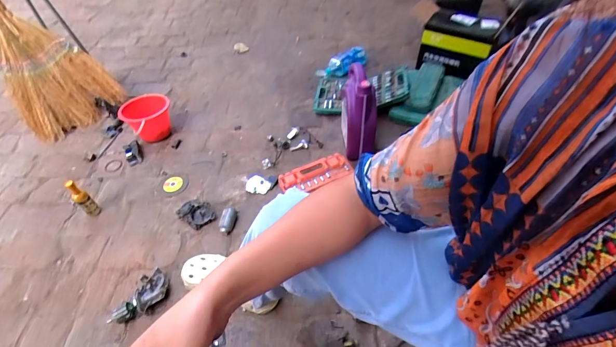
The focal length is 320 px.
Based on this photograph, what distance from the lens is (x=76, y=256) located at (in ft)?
3.051

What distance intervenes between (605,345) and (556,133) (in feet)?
0.466

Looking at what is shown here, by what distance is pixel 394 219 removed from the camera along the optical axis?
0.396m

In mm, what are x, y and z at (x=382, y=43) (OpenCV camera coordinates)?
(353, -618, 1521)

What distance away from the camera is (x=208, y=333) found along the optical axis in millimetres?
300

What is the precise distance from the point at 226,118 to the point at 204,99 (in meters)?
0.189

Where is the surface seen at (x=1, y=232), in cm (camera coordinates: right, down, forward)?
(-93.5, 18.2, 97.4)

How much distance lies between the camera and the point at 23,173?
43.61 inches

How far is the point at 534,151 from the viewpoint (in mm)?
241

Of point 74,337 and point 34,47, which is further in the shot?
point 34,47

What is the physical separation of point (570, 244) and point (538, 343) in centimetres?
8.5

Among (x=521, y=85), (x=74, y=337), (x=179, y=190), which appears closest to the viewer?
(x=521, y=85)

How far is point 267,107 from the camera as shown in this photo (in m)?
1.262

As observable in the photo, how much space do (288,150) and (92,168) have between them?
697mm

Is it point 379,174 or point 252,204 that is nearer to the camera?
point 379,174

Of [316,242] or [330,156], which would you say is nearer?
[316,242]

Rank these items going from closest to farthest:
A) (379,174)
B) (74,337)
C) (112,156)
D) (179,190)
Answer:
(379,174)
(74,337)
(179,190)
(112,156)

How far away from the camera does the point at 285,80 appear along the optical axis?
4.622 feet

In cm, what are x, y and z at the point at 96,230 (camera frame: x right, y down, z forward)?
(-64.3, 17.5, 97.1)

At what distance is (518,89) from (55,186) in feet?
4.294

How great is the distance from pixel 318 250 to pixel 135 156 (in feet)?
3.183

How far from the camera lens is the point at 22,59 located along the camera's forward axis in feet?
3.582

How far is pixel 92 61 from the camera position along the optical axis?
46.13 inches
